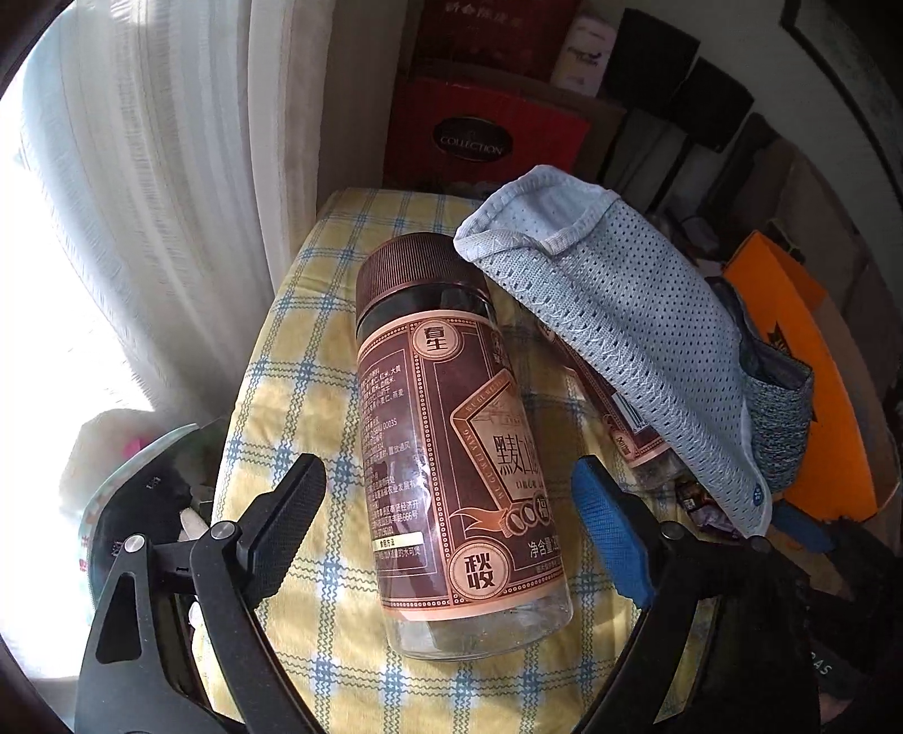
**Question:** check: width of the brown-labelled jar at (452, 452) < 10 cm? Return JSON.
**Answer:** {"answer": true}

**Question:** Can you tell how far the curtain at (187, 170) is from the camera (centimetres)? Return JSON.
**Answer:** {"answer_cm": 16.2}

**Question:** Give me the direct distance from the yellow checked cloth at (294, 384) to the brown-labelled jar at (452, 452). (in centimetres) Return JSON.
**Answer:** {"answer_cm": 10.4}

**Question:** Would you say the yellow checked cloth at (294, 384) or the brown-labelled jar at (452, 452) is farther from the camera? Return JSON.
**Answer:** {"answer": "yellow checked cloth"}

